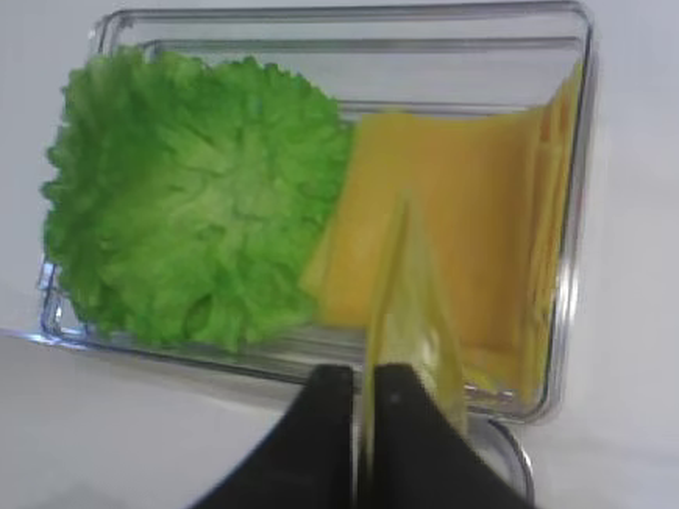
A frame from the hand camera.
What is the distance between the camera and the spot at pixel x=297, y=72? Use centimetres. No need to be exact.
The spot at pixel x=297, y=72 sits about 33 centimetres away.
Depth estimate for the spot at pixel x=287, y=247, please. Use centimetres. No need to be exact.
30 centimetres.
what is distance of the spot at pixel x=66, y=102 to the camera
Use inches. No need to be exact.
It's about 11 inches away.
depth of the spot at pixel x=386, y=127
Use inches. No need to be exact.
I'd say 12 inches.
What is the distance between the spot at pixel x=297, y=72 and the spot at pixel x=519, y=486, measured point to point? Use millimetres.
Best guess: 191 millimetres.
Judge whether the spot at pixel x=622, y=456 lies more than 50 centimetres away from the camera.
no
